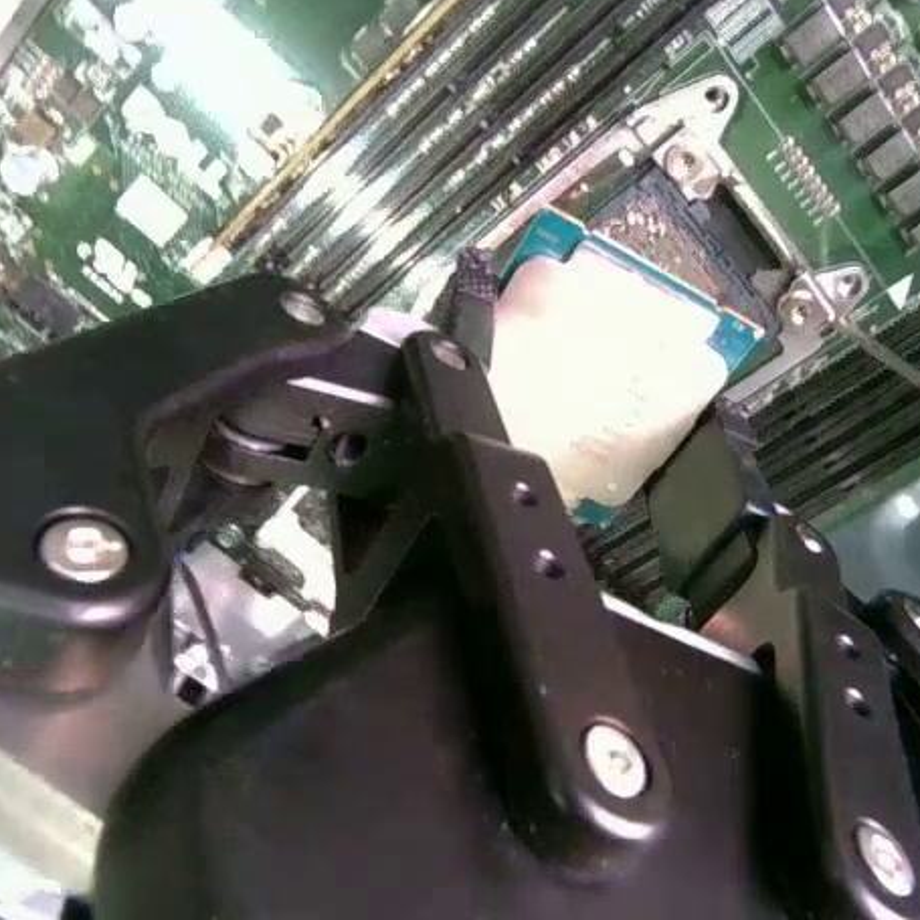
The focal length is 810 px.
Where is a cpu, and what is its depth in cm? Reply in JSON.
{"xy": [611, 405], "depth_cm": 14.5}
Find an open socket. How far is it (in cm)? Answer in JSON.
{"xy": [692, 215], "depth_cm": 18.2}
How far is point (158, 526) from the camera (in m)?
0.07
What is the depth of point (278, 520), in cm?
23.9
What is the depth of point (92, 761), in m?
0.06
